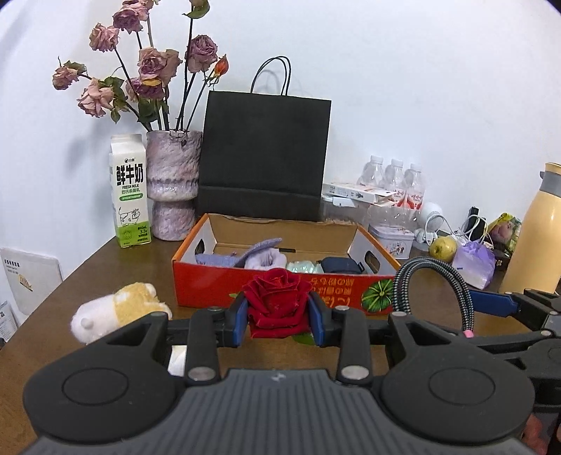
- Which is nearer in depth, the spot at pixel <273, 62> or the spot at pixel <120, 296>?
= spot at pixel <120, 296>
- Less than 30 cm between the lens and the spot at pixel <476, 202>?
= no
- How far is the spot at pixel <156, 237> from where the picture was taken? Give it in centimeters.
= 54.6
